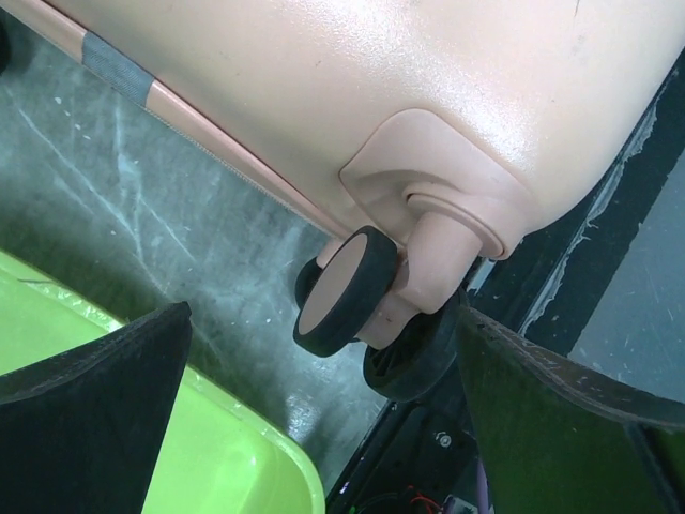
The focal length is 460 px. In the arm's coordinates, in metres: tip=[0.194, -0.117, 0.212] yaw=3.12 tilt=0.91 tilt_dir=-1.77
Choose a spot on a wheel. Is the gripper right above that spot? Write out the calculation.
Wheel: at (354, 281)
Where the gripper would land: (307, 306)
Gap right in the picture ~ 0.014 m
Gap up in the picture ~ 0.010 m
Picture right, in the arm's axes = (cos(yaw), sin(yaw)) = (cos(3.12), sin(3.12)) = (-1.000, 0.022)
Picture up, in the arm's axes = (-sin(yaw), cos(yaw)) = (-0.022, -1.000)
Move = gap right * picture right + gap up * picture up = 0.014 * (-1.000, 0.022) + 0.010 * (-0.022, -1.000) = (-0.014, -0.010) m
Target = tip + move = (0.194, -0.117) + (-0.014, -0.010) = (0.180, -0.127) m
Distance to move = sqrt((-0.014)**2 + (-0.010)**2) = 0.017 m
Lined up (within 0.02 m)? 0.017 < 0.02, so yes
